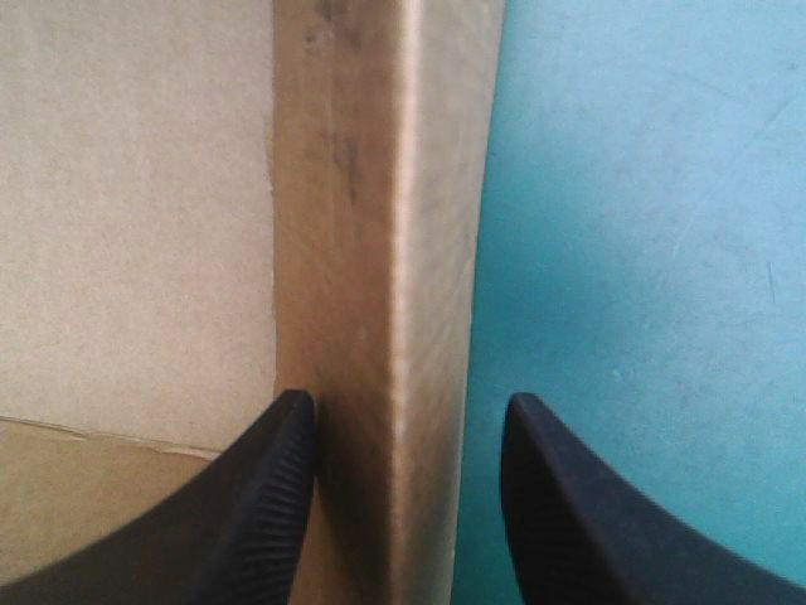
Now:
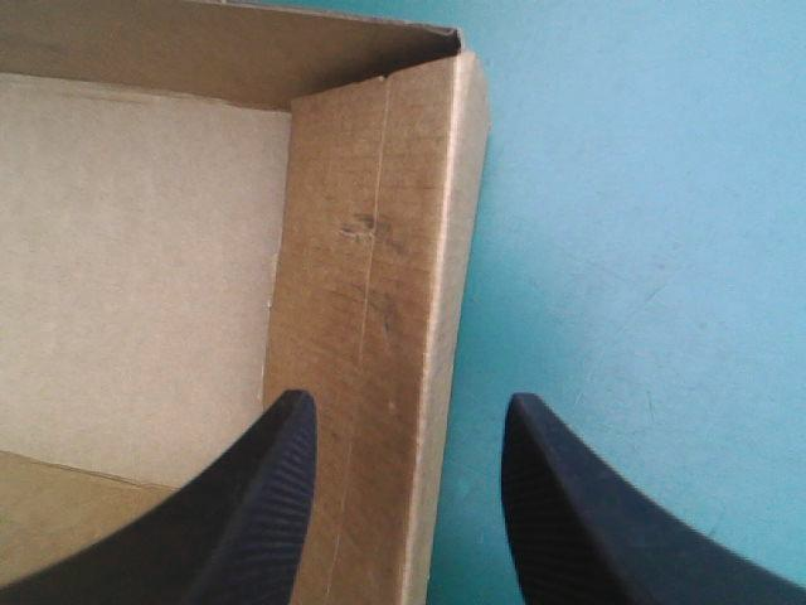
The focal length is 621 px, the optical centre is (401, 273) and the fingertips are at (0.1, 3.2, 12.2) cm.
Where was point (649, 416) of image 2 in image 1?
[769, 298]
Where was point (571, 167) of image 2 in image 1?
out of view
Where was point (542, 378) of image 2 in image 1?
[604, 258]
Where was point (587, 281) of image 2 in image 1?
[670, 104]
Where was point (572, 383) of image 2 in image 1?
[650, 261]
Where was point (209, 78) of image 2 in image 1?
out of view
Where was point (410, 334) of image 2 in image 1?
[374, 203]
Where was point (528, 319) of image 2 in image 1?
[579, 172]
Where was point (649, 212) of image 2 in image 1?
out of view
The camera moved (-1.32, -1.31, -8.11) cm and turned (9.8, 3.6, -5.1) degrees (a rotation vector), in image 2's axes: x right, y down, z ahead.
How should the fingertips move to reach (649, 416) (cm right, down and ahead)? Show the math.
Match in image 1: (769, 298)
Lens distortion: small
Corrected for the turn = (769, 298) rotated by (-9.8, -3.6, 5.1) degrees = (718, 434)
Disparity in x = 718 − 649 = 69 px
Pixels from centre = 718 − 401 = 317 px
Depth = (focal length × move right − pixels from centre × move ahead) ÷ disparity = (621 × (-1.32) − 317 × (-8.11)) ÷ 69 = (-819.72 − (-2570.87)) ÷ 69 = 1751.15 ÷ 69 = 25.4 cm
Right of the camera ≈ 10.0 cm
Down from the camera ≈ 5.8 cm
From the fingertips = (right, down, depth) − fingertips = (10.0, 5.8, 25.4) − (0.1, 3.2, 12.2) = (9.9, 2.6, 13.2) cm
If I closed now, would that point be between the fingertips? no
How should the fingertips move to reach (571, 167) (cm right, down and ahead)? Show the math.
Match in image 1: out of view, so can't triangulate
Depth by eye ≈ 26.1 cm
Right of the camera = (x − centre x) × depth ÷ focal length = (571 − 401) × 26.1 ÷ 621 = 7.1 cm
Down from the camera = (y − centre y) × depth ÷ focal length = (167 − 273) × 26.1 ÷ 621 = -4.5 cm
From the fingertips = (right, down, depth) − fingertips = (7.1, -4.5, 26.1) − (0.1, 3.2, 12.2) = (7.0, -7.7, 13.9) cm
If I closed now, would that point be between the fingertips? no
